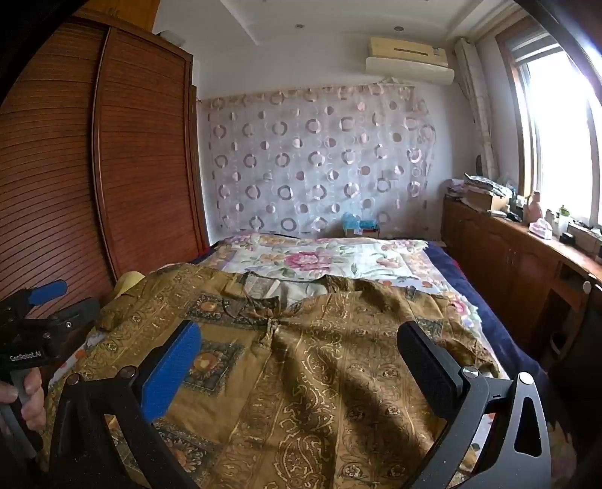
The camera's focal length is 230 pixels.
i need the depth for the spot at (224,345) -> 12.6in
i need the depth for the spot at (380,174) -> 78.4in
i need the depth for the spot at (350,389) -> 9.3in
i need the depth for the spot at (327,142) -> 77.5in
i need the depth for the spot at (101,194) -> 26.5in
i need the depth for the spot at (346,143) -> 76.5in
